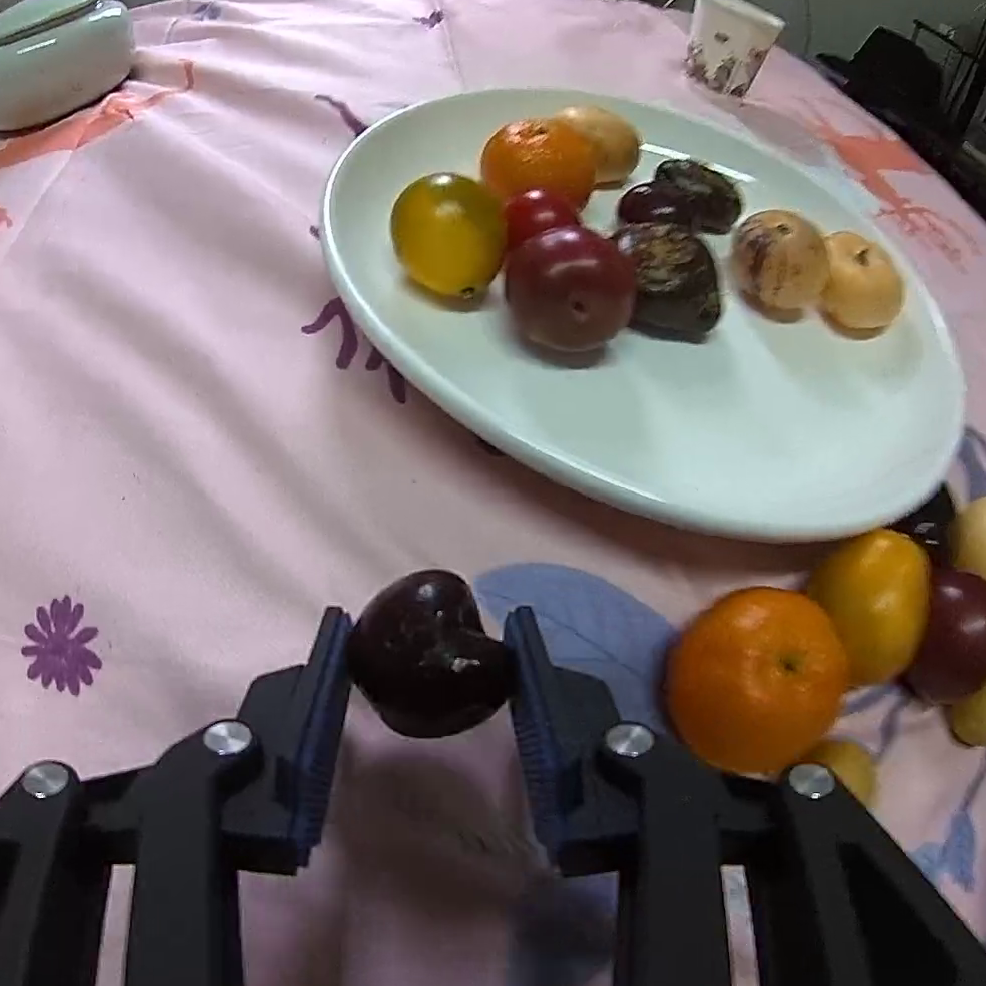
Seen from the camera, of the paper cup at pixel x=734, y=36 and the dark purple fruit at pixel x=422, y=660 the further one is the paper cup.
From the viewpoint of this photo, the white plate at pixel x=767, y=429 is 18 centimetres away.
